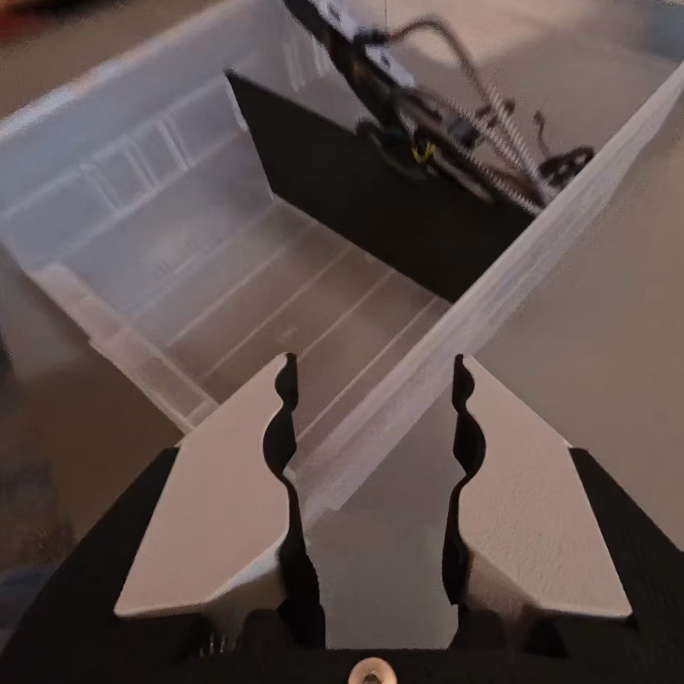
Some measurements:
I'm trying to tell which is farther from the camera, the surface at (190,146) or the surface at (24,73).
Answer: the surface at (24,73)
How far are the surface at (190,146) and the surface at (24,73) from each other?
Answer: 298 mm
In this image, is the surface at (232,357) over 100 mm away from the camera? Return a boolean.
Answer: true
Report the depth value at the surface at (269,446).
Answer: 96 mm
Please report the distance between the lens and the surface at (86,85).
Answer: 241 mm
